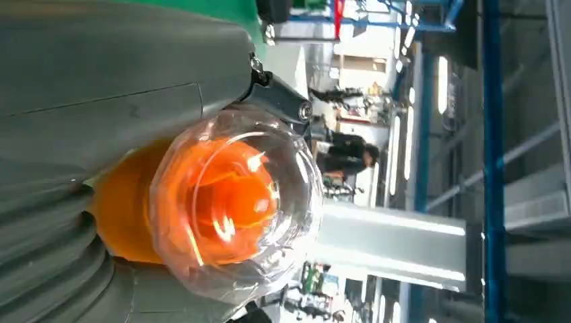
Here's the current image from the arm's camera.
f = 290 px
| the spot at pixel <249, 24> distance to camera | 93 cm. |
